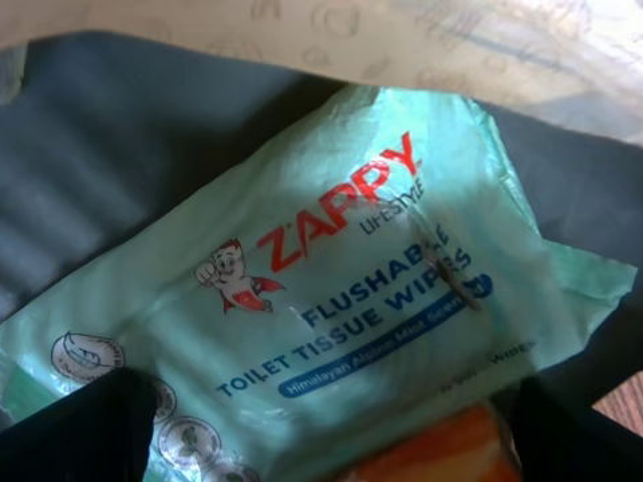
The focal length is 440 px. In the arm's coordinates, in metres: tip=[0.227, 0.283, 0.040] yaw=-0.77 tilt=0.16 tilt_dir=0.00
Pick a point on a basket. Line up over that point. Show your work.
Basket: pixel (46, 188)
Spot straight below the gripper: (324, 395)
Offset right in the picture ≈ -0.057 m
Offset up in the picture ≈ 0.044 m
Picture right, in the arm's axes = (cos(yaw), sin(yaw)) = (cos(-0.77), sin(-0.77)) = (0.718, -0.696)
Picture up, in the arm's axes = (-sin(yaw), cos(yaw)) = (0.696, 0.718)
Move = offset right × picture right + offset up × picture up = -0.057 × (0.718, -0.696) + 0.044 × (0.696, 0.718) = (-0.010, 0.071) m
Goal = tip + move = (0.227, 0.283) + (-0.010, 0.071) = (0.217, 0.354) m
Distance to move = √((-0.010)² + 0.071²) = 0.072 m
Lined up before moving (within 0.02 m)? 0.072 ≥ 0.02, so no
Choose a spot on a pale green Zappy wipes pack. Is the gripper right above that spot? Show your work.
Pale green Zappy wipes pack: pixel (299, 308)
Spot straight below the gripper: (324, 395)
Offset right in the picture ≈ -0.006 m
Offset up in the picture ≈ 0.023 m
Picture right, in the arm's axes = (cos(yaw), sin(yaw)) = (cos(-0.77), sin(-0.77)) = (0.718, -0.696)
Picture up, in the arm's axes = (-sin(yaw), cos(yaw)) = (0.696, 0.718)
Move = offset right × picture right + offset up × picture up = -0.006 × (0.718, -0.696) + 0.023 × (0.696, 0.718) = (0.012, 0.021) m
Goal = tip + move = (0.227, 0.283) + (0.012, 0.021) = (0.239, 0.304) m
Distance to move = √(0.012² + 0.021²) = 0.024 m
Lined up (within 0.02 m)? 0.024 ≥ 0.02, so no
